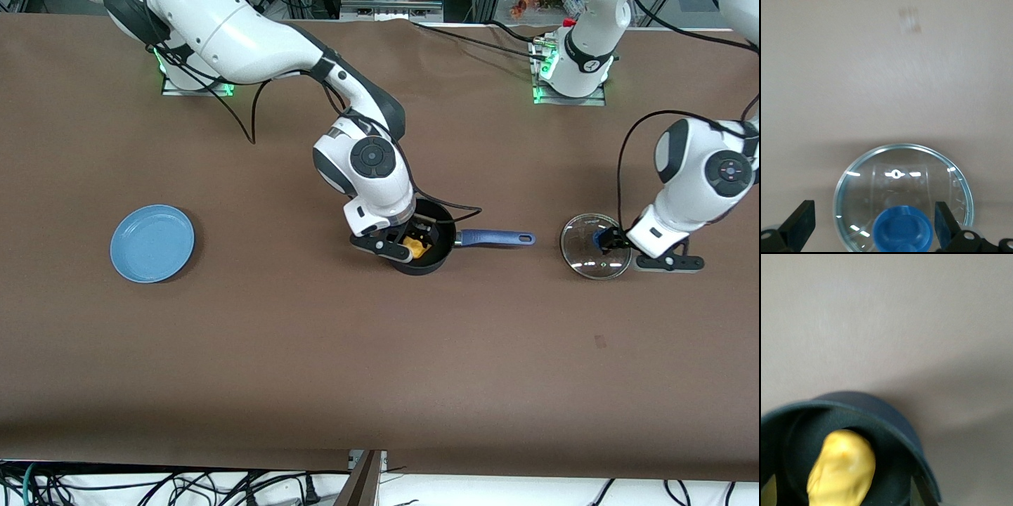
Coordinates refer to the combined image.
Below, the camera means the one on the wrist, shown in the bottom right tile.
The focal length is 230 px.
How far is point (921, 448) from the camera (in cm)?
23.5
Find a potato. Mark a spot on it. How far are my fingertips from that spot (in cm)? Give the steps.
Where the fingertips would meet: pixel (845, 480), depth ≈ 16.4 cm
Potato: pixel (841, 475), depth ≈ 18.8 cm
Ahead = object depth − fingertip depth = 18.8 − 16.4 = 2.4 cm
Right of the fingertips ≈ -0.5 cm
Down from the fingertips ≈ 0.4 cm
Distance = √(ahead² + right² + down²) = √(2.4² + (-0.5)² + 0.4²) = 2.5 cm
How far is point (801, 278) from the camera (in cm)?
23.4
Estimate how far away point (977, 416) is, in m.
0.222
